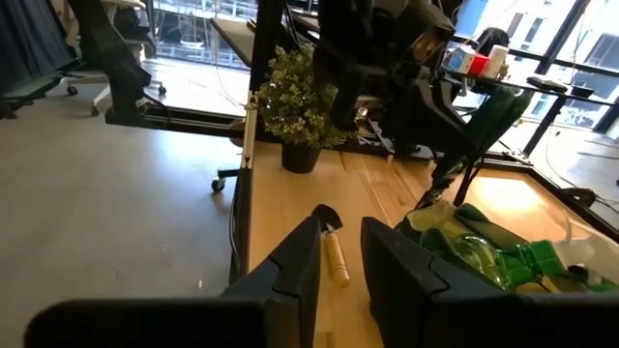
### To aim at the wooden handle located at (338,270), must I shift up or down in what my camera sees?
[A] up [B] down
B

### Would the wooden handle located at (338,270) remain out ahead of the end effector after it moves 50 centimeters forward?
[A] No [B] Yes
A

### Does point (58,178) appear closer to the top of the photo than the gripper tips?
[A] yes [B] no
A

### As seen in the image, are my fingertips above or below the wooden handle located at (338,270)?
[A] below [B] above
B

